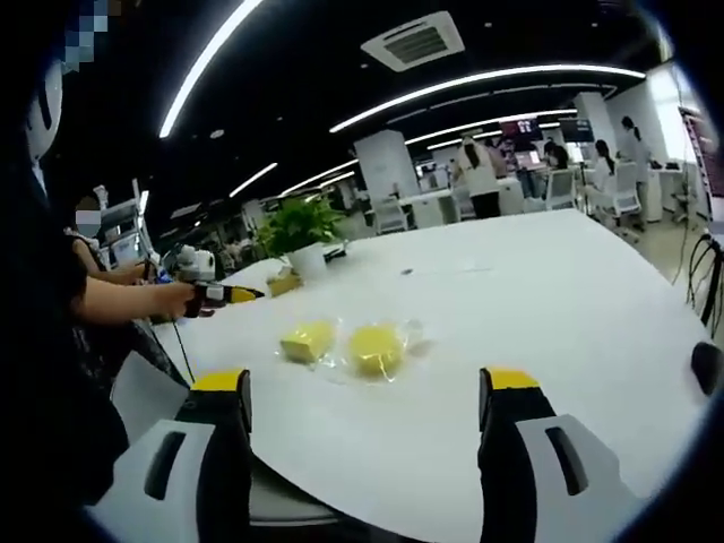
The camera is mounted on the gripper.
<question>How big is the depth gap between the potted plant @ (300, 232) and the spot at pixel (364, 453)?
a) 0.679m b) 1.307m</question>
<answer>a</answer>
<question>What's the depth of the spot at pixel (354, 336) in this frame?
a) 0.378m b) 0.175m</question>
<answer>a</answer>
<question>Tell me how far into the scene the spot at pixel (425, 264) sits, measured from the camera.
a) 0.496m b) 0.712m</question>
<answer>b</answer>
